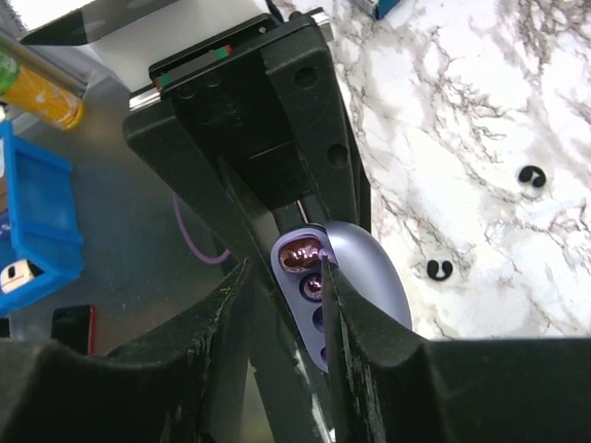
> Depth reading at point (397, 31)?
521 millimetres
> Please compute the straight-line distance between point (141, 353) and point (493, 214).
431 millimetres
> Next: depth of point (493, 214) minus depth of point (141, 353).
356 millimetres
